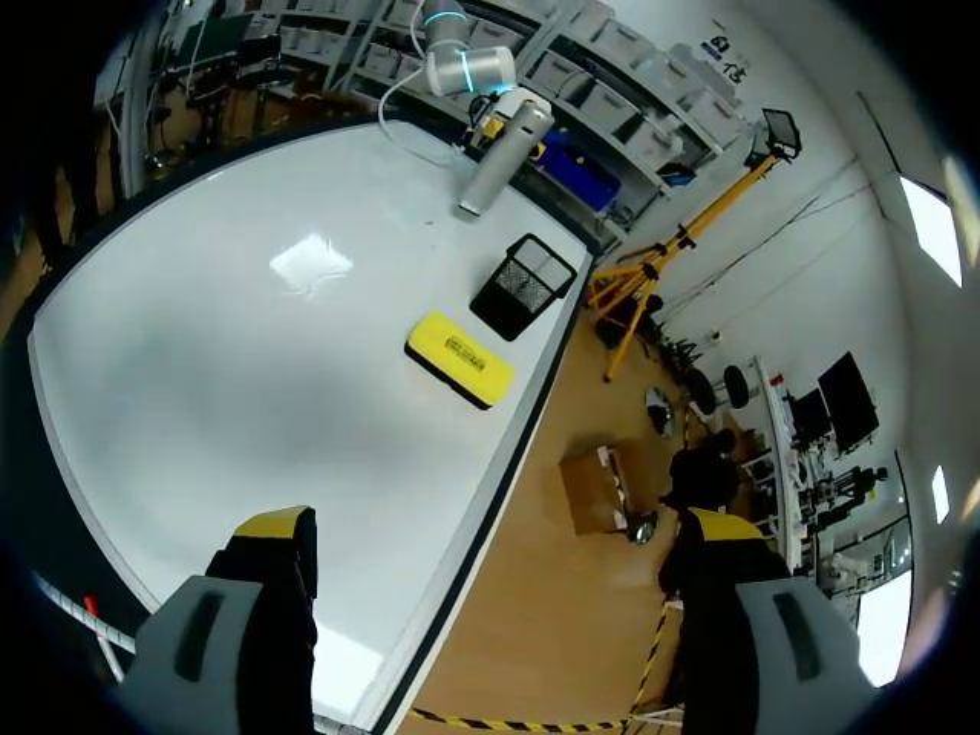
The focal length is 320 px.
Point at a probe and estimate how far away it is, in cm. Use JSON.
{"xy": [495, 152], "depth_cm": 36.0}
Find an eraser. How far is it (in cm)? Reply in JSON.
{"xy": [460, 359], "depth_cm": 31.3}
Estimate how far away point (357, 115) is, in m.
0.51
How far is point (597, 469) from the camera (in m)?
1.18
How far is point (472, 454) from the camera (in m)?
0.30
